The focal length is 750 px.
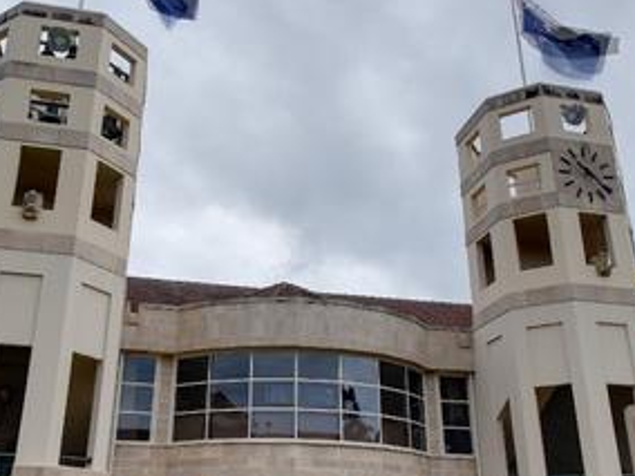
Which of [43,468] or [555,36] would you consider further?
[555,36]

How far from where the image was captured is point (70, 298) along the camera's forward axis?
17.0 meters

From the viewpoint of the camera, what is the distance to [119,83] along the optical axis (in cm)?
2000

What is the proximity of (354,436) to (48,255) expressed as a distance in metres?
8.75

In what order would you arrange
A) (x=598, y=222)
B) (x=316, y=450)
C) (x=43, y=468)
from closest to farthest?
(x=43, y=468)
(x=316, y=450)
(x=598, y=222)

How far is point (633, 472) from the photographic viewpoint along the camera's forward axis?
20.8 meters

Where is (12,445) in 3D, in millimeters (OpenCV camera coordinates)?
(-8027, 5440, 19912)

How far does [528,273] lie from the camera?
67.1 ft

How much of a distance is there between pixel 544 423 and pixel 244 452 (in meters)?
8.70

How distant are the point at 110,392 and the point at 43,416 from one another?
73.1 inches

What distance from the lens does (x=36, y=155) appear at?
62.6 feet

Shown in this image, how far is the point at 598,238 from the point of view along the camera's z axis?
73.3 feet

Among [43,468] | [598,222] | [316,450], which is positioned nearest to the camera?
[43,468]

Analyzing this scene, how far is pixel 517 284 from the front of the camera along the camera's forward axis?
20552 millimetres

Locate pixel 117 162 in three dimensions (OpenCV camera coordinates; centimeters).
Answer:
(-523, -200, 1941)

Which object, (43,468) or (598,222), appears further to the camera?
(598,222)

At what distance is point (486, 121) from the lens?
74.3 feet

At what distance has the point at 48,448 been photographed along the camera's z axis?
1593 centimetres

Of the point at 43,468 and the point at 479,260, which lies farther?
the point at 479,260

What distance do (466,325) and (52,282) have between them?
600 inches

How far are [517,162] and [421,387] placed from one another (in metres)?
7.12

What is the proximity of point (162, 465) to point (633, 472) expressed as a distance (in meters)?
12.7

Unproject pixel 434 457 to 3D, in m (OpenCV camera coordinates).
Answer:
(3.23, 6.01, 20.85)
